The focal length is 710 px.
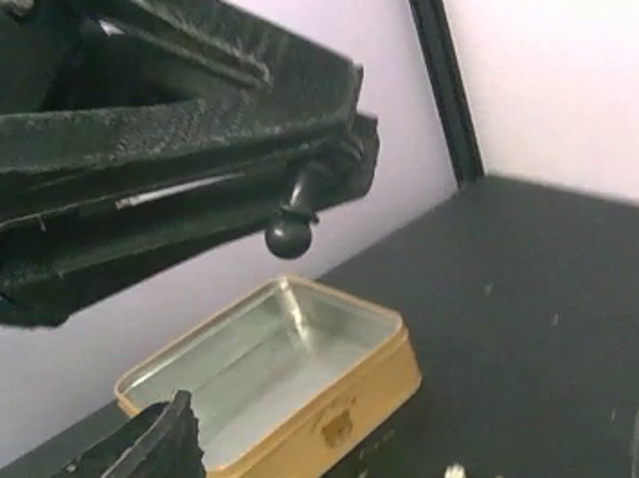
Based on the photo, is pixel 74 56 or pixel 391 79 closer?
pixel 74 56

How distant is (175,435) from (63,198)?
0.05 metres

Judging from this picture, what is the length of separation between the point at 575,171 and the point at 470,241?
0.553 ft

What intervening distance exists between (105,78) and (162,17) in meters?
0.03

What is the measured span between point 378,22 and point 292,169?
75.7 centimetres

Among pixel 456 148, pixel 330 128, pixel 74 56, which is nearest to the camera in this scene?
pixel 330 128

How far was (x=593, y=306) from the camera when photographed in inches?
22.31

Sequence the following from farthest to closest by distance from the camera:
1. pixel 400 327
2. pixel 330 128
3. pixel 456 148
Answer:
pixel 456 148 → pixel 400 327 → pixel 330 128

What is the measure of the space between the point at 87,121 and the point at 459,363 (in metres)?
0.48

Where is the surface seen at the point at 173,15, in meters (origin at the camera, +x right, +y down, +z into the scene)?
(-0.025, -0.040, 0.125)

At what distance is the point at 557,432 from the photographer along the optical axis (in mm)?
462

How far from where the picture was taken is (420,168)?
914mm

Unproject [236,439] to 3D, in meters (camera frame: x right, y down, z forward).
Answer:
(-0.064, 0.157, 0.576)

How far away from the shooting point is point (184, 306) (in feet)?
2.57

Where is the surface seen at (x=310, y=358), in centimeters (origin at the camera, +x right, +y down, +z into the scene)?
(-0.6, 10.6, 64.1)

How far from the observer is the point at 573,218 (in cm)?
70.6

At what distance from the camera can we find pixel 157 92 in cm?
15.4

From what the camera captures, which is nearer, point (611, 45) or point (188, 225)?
point (188, 225)

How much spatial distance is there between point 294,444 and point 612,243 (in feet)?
1.16

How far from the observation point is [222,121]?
0.12 metres

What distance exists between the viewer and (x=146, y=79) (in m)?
0.15

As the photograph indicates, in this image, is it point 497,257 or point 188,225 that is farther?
point 497,257

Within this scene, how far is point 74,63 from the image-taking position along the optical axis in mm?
141
